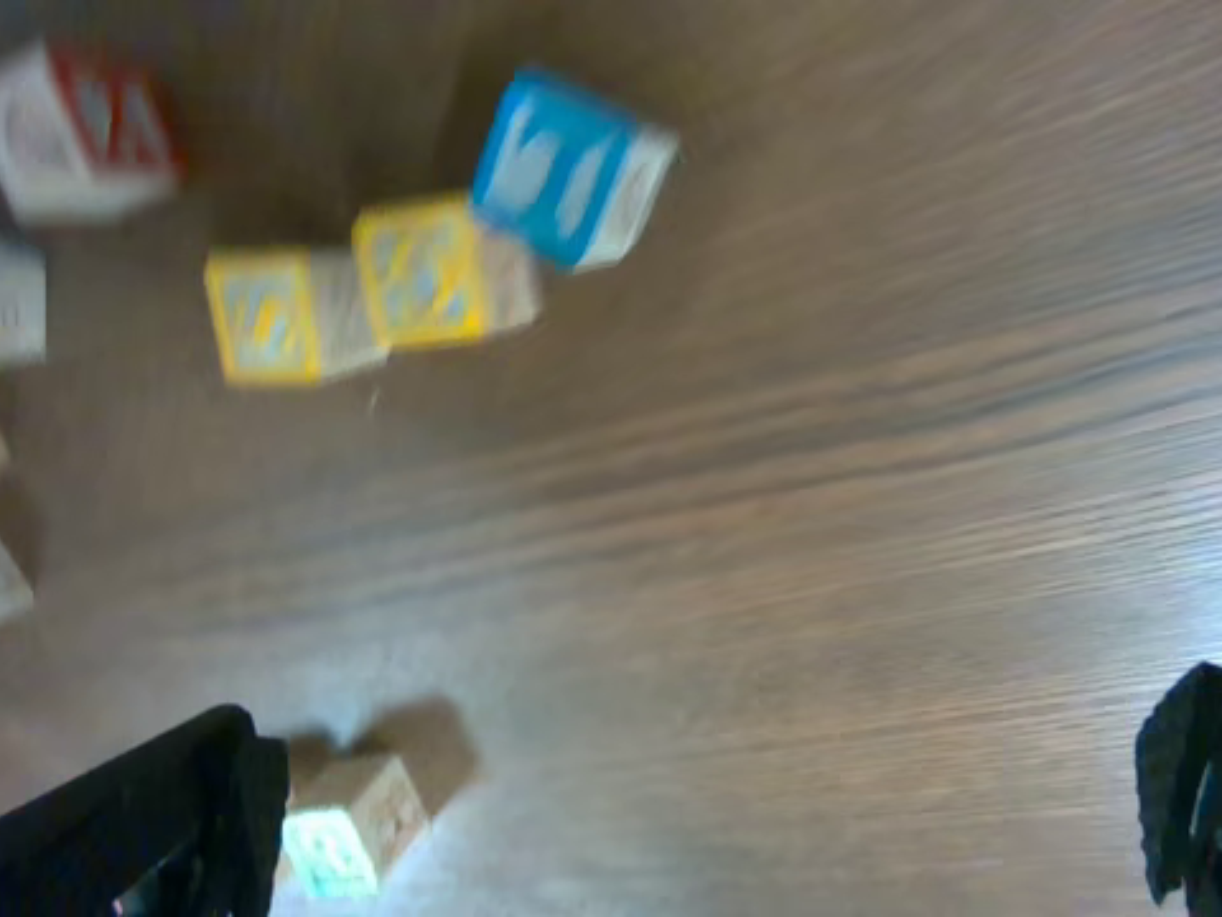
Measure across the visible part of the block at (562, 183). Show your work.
Real size ≈ 3.4 cm
Edges: (532, 246), (602, 102)
Size in pixels = sqrt((602 - 532)^2 + (246 - 102)^2) = 160 px
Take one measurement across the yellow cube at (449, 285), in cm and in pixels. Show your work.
Real size ≈ 3.3 cm
Edges: (435, 200), (460, 343)
Size in pixels = sqrt((460 - 435)^2 + (343 - 200)^2) = 145 px
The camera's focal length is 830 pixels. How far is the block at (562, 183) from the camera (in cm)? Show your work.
Depth = focal length * real size / size in pixels = 830 * 3.4 / 160 = 17.6 cm
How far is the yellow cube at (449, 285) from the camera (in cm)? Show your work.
Depth = focal length * real size / size in pixels = 830 * 3.3 / 145 = 18.9 cm
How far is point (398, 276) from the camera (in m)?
0.198
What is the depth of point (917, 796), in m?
0.232
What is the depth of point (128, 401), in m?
0.272
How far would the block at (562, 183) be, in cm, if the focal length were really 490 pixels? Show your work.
Depth = focal length * real size / size in pixels = 490 * 3.4 / 160 = 10.4 cm
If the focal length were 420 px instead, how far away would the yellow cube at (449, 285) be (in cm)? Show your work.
Depth = focal length * real size / size in pixels = 420 * 3.3 / 145 = 9.6 cm
